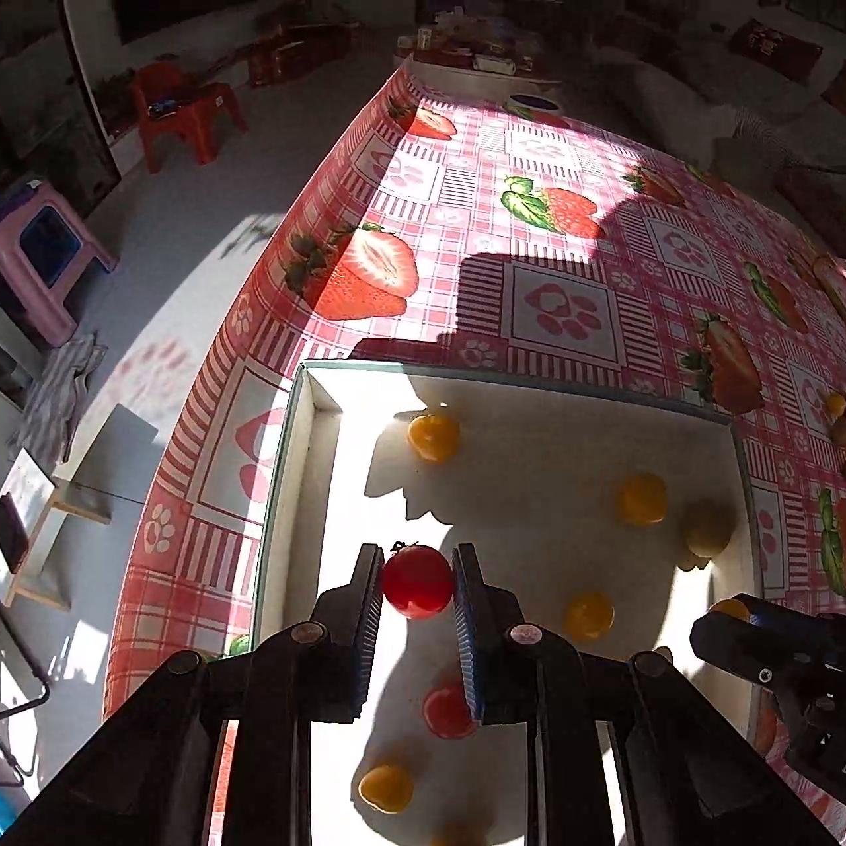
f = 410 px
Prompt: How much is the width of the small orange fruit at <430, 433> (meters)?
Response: 0.021

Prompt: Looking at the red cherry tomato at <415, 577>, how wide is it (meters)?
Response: 0.022

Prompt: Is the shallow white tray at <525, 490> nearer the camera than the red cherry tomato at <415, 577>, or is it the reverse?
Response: red cherry tomato

